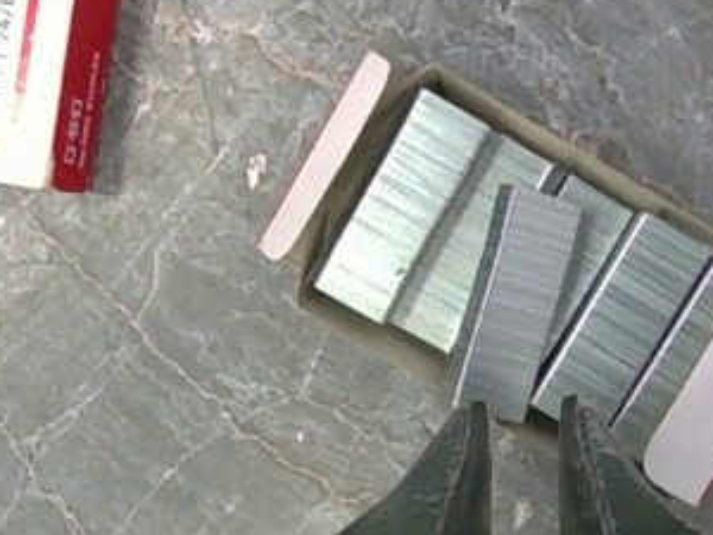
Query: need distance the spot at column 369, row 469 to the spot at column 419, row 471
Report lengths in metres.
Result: About 0.061 m apart.
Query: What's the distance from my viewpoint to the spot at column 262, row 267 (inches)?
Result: Close to 7.0 in.
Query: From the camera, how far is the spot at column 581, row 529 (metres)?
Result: About 0.100 m.
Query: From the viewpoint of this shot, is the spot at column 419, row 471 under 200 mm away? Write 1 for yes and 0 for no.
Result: 1
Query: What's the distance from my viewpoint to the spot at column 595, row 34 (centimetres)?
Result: 16.8 cm or so.
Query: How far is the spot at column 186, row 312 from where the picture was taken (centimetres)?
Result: It's about 18.0 cm away.
